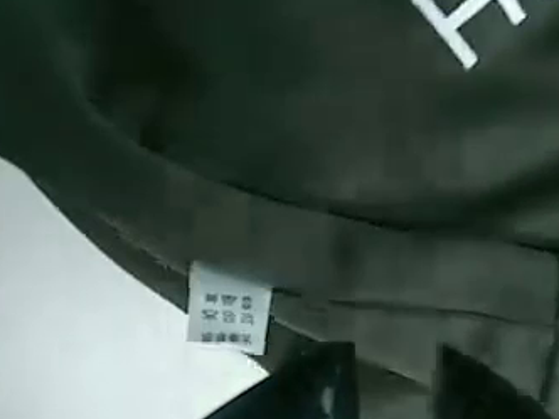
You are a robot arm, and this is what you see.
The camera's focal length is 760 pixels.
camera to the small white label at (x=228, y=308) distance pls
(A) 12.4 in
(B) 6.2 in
(B)

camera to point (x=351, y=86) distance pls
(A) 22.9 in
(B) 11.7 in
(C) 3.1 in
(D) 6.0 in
(D)

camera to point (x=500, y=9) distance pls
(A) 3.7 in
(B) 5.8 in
(B)

